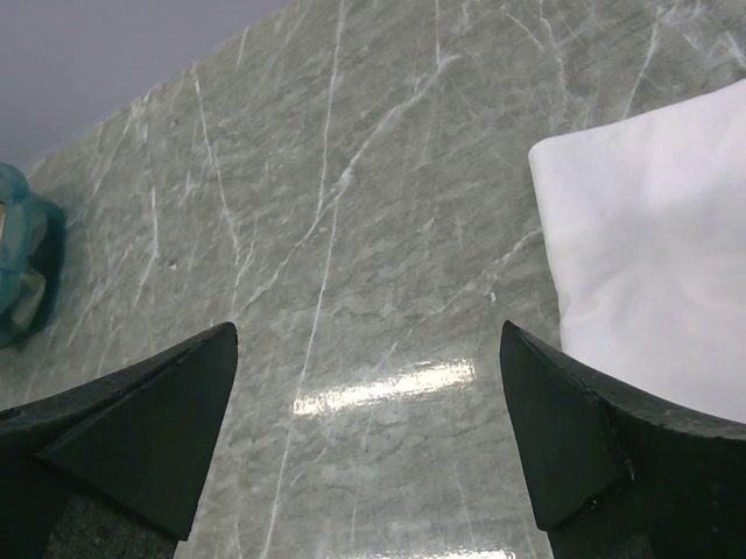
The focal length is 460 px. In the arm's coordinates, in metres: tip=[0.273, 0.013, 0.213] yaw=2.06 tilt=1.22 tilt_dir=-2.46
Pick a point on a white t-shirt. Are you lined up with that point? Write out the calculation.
White t-shirt: pixel (653, 256)
Where the gripper would land if lowered vertically: (513, 380)
Gap right in the picture ≈ 0.097 m
Gap up in the picture ≈ 0.067 m
Picture right, in the arm's axes = (cos(yaw), sin(yaw)) = (cos(2.06), sin(2.06)) = (-0.470, 0.883)
Picture up, in the arm's axes = (-sin(yaw), cos(yaw)) = (-0.883, -0.470)
Move = gap right × picture right + gap up × picture up = 0.097 × (-0.470, 0.883) + 0.067 × (-0.883, -0.470) = (-0.105, 0.054) m
Target = tip + move = (0.273, 0.013) + (-0.105, 0.054) = (0.168, 0.067) m
Distance to move = √((-0.105)² + 0.054²) = 0.118 m
Lined up (within 0.02 m)? 0.118 ≥ 0.02, so no
